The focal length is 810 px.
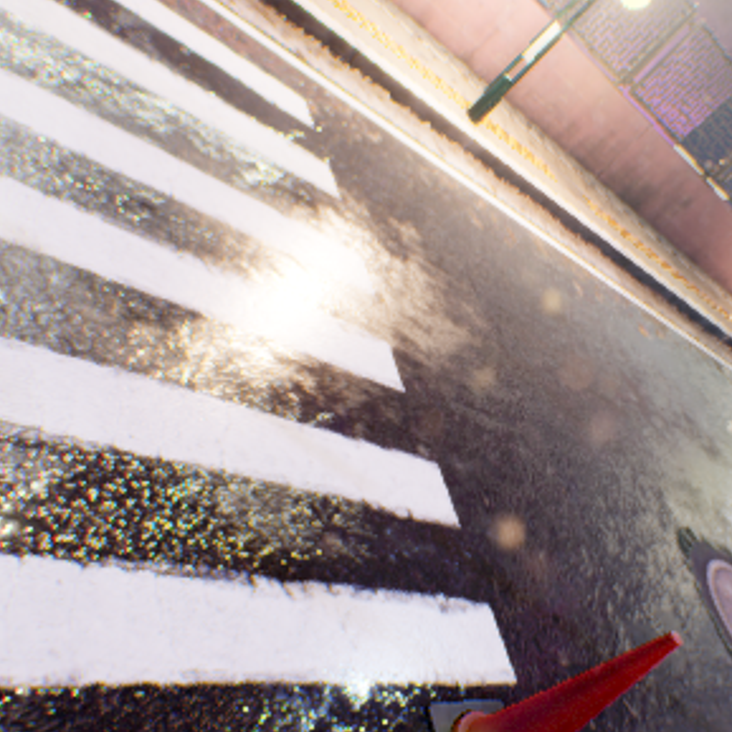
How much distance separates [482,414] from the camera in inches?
172

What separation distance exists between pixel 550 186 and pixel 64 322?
6.60 metres

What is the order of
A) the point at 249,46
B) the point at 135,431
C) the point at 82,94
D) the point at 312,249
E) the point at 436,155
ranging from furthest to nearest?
the point at 436,155
the point at 249,46
the point at 312,249
the point at 82,94
the point at 135,431

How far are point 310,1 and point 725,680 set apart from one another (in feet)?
18.4

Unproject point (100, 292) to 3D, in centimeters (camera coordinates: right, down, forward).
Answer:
(-86, -24, 304)

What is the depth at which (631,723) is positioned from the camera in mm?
3364

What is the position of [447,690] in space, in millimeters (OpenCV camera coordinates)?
(296, 1134, 2787)

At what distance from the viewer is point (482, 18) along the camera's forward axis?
28.6 ft

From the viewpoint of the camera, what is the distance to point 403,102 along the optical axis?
7.00 m

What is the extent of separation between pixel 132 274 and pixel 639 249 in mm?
8034

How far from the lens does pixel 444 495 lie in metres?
3.60

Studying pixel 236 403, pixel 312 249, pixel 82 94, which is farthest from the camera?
pixel 312 249

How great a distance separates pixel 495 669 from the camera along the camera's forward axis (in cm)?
302

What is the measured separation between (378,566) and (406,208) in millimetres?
3212

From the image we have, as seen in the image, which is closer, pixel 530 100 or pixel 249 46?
pixel 249 46

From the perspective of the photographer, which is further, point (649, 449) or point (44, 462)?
point (649, 449)

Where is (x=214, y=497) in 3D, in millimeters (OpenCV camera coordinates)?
(-453, 424, 2722)

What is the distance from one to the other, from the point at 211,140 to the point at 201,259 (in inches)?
40.9

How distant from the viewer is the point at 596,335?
22.5 feet

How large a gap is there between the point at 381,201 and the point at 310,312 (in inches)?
70.0

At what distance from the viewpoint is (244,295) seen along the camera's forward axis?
362cm

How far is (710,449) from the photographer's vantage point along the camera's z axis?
23.2ft

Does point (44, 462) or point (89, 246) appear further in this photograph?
point (89, 246)
